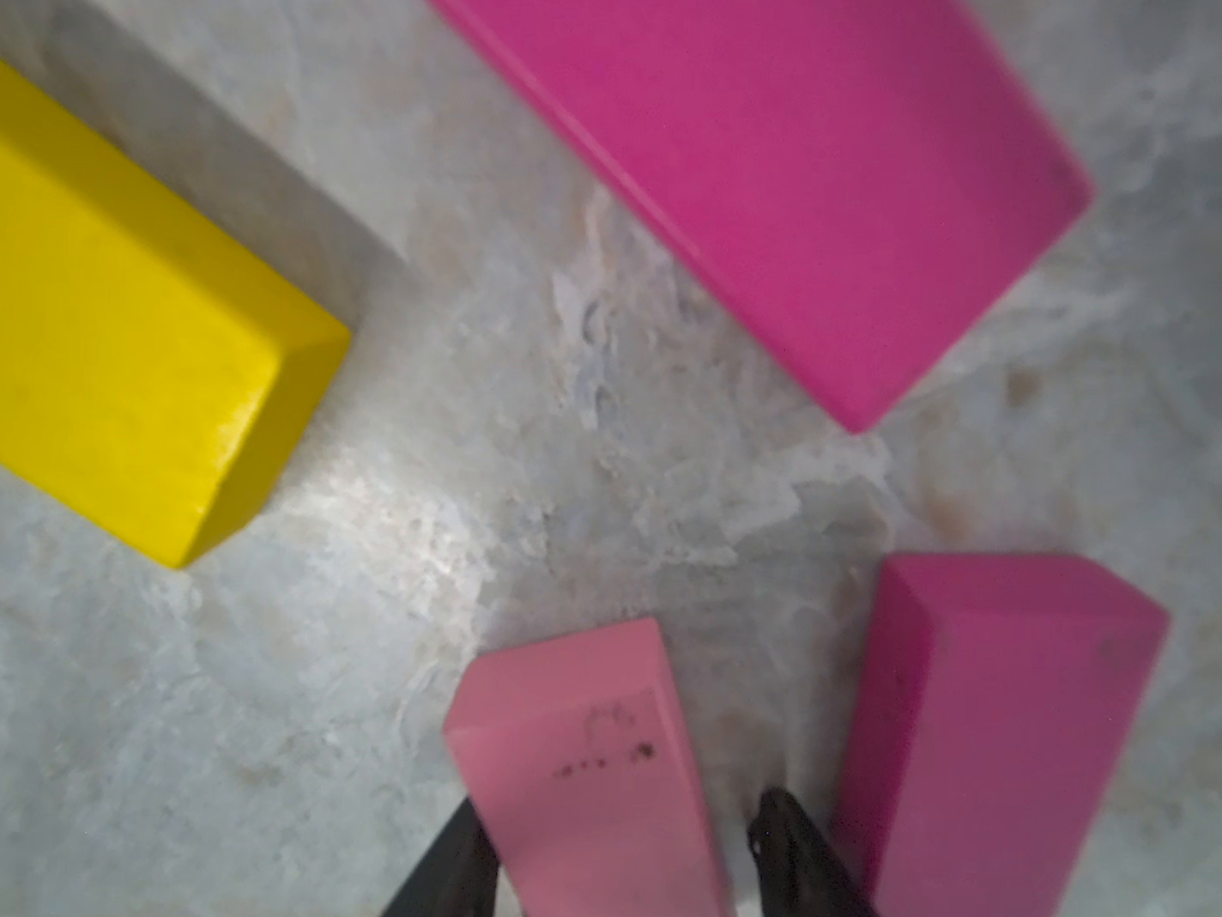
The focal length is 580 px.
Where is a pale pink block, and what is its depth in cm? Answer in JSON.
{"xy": [583, 721], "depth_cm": 7.1}
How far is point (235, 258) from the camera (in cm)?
6.2
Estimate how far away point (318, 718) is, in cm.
9.2
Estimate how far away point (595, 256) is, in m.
0.07
